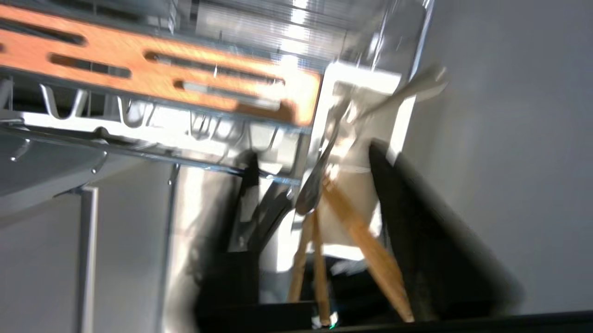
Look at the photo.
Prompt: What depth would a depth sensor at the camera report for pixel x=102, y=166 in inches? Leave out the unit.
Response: 16.7

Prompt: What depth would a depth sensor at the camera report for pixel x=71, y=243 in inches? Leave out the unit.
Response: 14.7

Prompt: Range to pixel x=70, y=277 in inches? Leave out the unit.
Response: 14.9

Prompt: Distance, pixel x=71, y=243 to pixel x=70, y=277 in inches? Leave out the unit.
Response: 1.8

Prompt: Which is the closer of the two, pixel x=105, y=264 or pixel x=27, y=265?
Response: pixel x=27, y=265

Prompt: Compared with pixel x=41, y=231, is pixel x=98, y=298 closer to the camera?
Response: No.

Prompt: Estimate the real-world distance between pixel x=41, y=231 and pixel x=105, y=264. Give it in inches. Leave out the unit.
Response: 6.4

